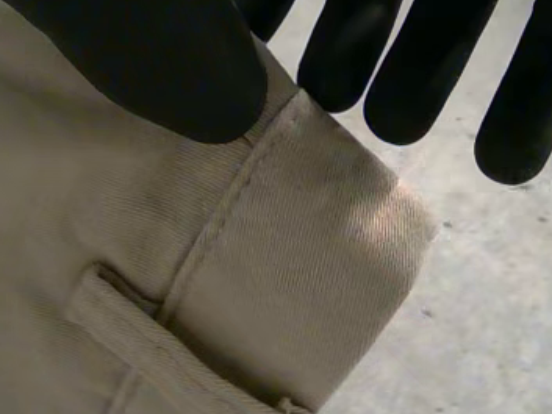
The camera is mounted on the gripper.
**Question:** How much is the distance from the spot at pixel 540,285 to the spot at pixel 432,303, in mm? Digits only.
**Answer:** 135

**Question:** does the camera sit more than 200 millimetres from the spot at pixel 549,386
**Answer:** Yep.

**Question:** How far away does the spot at pixel 535,325 sit from the point where this was shot, in mm? Digits only.
**Answer:** 602

**Question:** For this image, determine the depth of the spot at pixel 433,410. Give it in mm. Digits only.
**Answer:** 536

**Question:** How much distance separates the camera from the spot at pixel 544,364, in mm? Digits only.
**Answer:** 580

